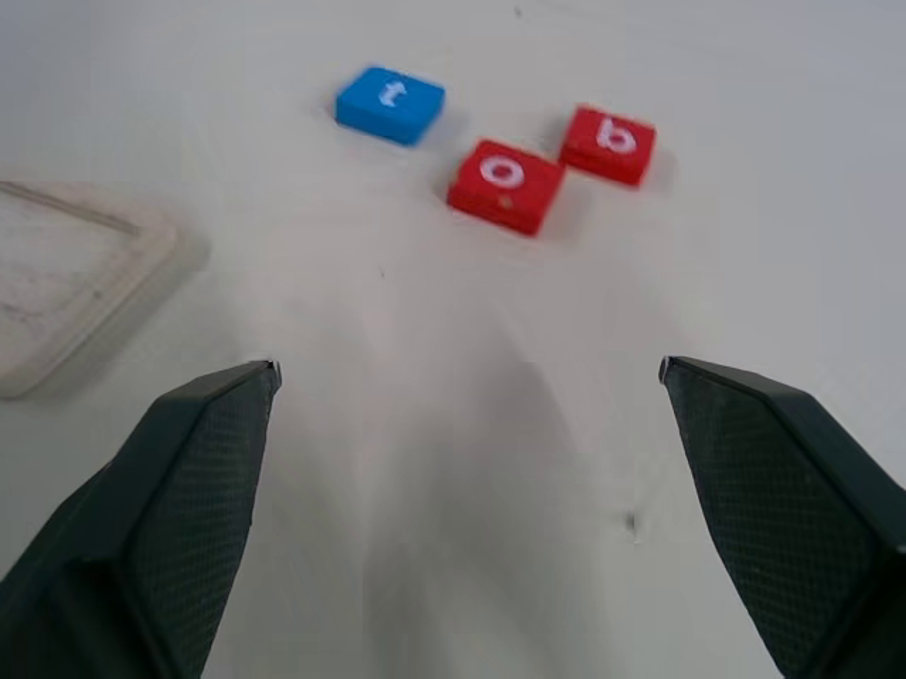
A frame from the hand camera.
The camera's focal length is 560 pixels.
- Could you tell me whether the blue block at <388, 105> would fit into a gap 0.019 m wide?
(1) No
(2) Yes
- 1
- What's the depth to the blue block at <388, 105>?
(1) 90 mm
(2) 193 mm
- 2
